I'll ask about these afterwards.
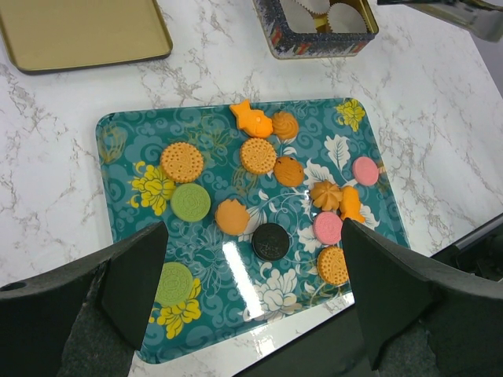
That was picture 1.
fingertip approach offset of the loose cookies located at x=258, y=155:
19.9 centimetres
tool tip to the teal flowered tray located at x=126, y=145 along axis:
17.7 centimetres
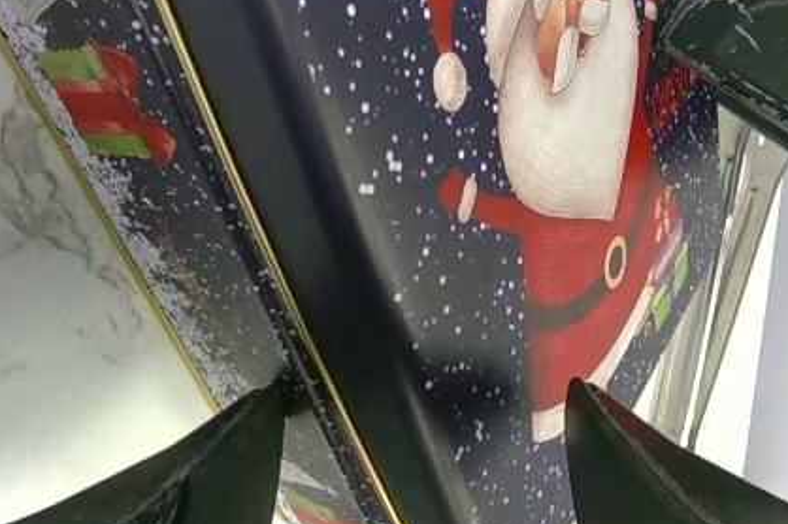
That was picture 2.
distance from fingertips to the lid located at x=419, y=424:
2.7 centimetres
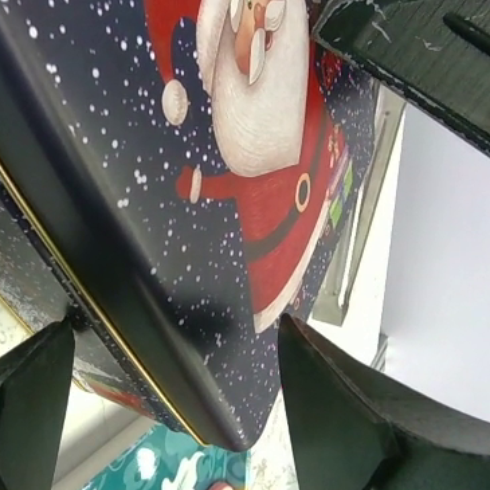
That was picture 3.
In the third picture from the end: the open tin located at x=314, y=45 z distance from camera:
44.7 centimetres
